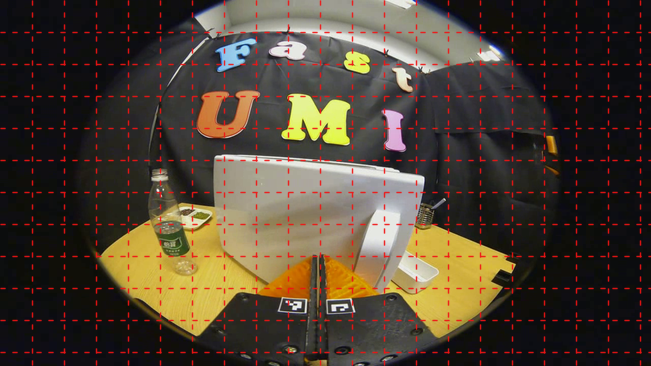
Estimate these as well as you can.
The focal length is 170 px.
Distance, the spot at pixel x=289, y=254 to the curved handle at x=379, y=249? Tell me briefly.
About 10.9 centimeters apart.
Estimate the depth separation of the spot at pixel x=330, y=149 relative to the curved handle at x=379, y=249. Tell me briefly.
Close to 64.6 centimeters.
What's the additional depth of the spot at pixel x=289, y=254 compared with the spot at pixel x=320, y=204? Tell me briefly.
About 2.3 centimeters.
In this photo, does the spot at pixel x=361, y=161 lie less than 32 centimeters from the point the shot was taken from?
No.
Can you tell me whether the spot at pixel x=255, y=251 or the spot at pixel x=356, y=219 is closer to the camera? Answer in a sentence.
It looks like the spot at pixel x=356, y=219 is nearer.
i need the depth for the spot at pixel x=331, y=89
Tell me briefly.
Roughly 72.4 centimeters.
